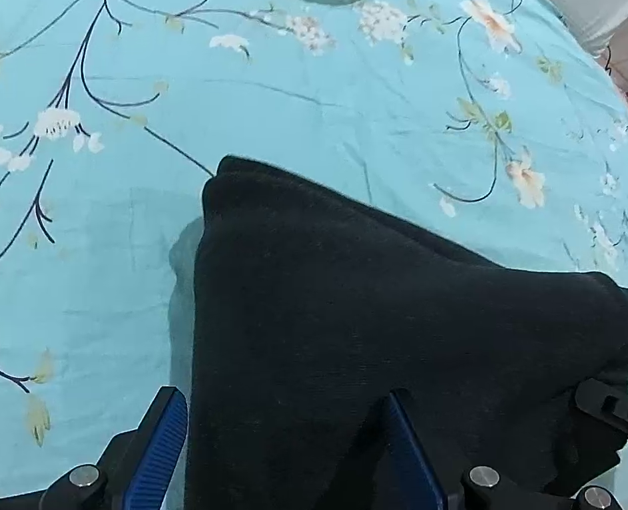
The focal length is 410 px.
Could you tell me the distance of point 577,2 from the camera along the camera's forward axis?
0.557m

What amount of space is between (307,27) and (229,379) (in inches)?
10.72

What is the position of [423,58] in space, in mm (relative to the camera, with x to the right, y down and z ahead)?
(104, -183, 342)

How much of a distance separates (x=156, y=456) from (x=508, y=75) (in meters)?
0.486

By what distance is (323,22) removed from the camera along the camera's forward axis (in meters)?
0.300

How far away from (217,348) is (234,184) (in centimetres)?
6.2

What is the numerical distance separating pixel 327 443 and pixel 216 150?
0.503 ft

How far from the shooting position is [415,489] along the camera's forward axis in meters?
0.083

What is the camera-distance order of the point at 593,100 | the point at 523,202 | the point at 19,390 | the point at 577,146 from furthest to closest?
the point at 593,100 > the point at 577,146 > the point at 523,202 > the point at 19,390

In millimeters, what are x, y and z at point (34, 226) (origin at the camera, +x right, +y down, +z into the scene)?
(-125, -15, 153)

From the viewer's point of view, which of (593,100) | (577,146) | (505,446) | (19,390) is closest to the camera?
(19,390)

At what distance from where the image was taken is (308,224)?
0.154 meters

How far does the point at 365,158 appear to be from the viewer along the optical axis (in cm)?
25.0

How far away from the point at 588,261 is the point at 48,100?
0.452 m

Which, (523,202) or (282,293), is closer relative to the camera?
(282,293)

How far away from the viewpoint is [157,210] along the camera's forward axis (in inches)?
7.11

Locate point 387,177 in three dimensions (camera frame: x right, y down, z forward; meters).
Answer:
(0.047, -0.049, 0.253)

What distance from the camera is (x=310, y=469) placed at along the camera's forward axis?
0.405 feet

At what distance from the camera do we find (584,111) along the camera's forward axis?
19.13 inches

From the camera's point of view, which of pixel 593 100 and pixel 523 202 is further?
pixel 593 100

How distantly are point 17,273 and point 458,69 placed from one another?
0.396m

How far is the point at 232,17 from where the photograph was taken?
10.21 inches

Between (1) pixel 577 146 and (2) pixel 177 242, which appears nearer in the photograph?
(2) pixel 177 242
